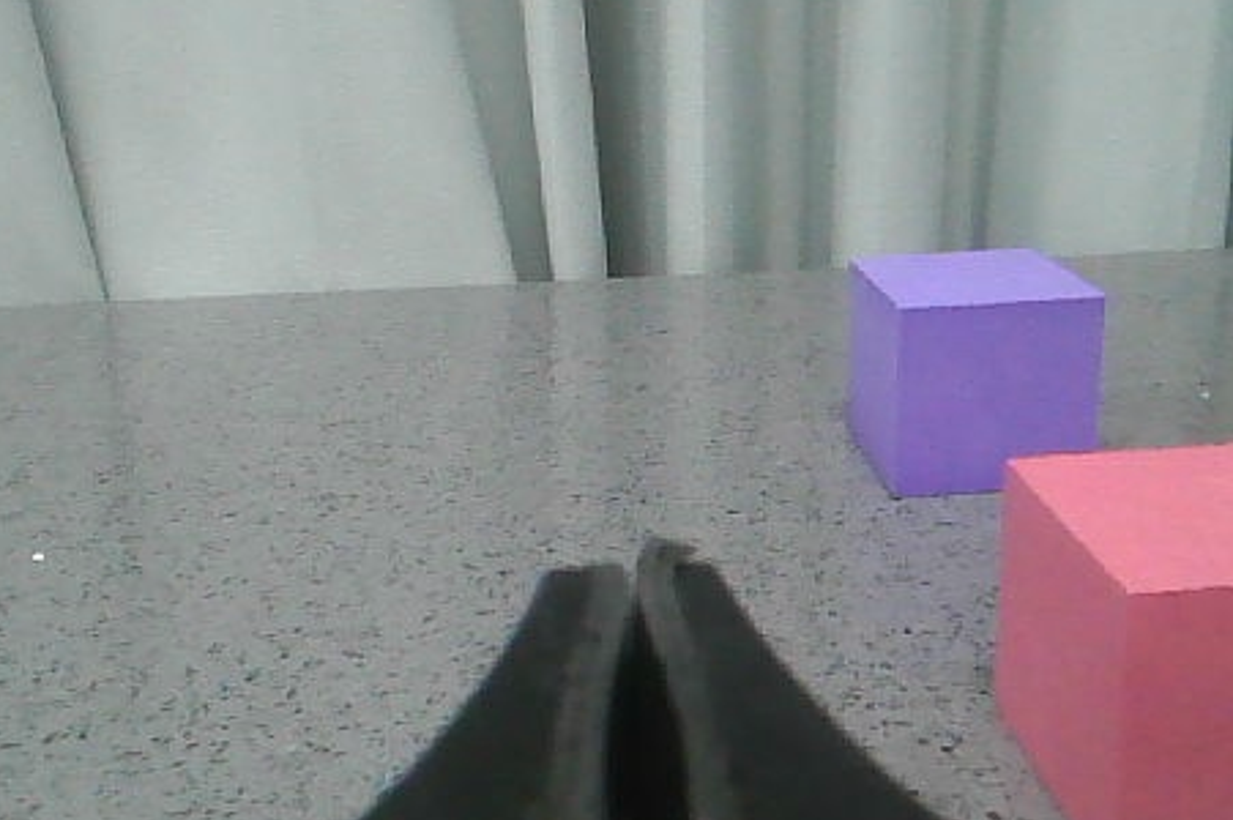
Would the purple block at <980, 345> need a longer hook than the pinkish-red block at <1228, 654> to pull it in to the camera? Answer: Yes
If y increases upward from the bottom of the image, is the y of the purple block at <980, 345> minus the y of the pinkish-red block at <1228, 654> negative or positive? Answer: Positive
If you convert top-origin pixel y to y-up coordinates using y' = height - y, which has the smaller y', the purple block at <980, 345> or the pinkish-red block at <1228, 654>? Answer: The pinkish-red block
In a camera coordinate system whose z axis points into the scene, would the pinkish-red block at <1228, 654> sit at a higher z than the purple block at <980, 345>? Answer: No
